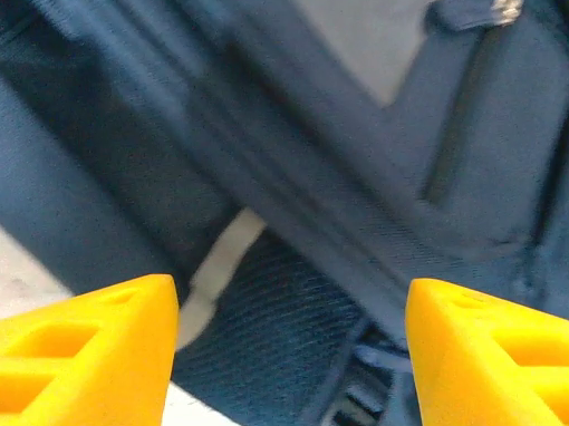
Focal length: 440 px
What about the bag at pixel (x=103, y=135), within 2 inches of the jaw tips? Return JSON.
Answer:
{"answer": false}
